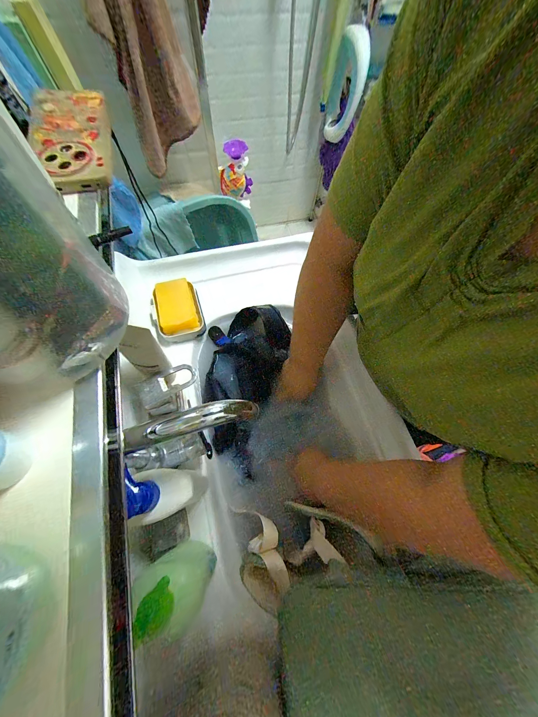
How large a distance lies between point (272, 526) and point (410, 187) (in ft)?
1.644

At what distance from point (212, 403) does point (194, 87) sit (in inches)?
30.56

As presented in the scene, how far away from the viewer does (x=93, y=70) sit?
716 millimetres

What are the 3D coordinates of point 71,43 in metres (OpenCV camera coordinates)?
(-0.468, -0.750, 0.594)

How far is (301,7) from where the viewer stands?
886mm

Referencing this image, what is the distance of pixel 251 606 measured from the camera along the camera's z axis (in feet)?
1.195

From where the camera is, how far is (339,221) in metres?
0.323

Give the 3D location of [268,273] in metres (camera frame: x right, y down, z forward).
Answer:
(0.000, -0.202, 0.592)

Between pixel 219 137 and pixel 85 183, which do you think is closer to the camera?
pixel 85 183

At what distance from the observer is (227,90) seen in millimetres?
1013

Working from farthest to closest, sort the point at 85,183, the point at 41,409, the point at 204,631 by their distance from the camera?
the point at 204,631 > the point at 85,183 > the point at 41,409

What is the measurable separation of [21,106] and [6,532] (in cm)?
40.5

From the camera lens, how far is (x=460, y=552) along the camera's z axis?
0.307 metres

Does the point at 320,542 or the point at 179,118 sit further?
the point at 179,118

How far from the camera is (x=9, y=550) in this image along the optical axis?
0.434 ft

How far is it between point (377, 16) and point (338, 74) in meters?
0.198

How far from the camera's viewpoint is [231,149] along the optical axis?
0.794 meters

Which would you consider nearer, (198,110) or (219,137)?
(198,110)

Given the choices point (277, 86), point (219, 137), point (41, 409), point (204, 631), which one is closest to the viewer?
point (41, 409)

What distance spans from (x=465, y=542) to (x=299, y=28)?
62.27 inches

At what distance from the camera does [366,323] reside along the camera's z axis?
39.8cm

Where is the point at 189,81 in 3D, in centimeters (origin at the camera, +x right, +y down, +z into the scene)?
(-17.8, -62.0, 55.9)

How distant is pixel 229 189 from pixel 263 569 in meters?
1.045
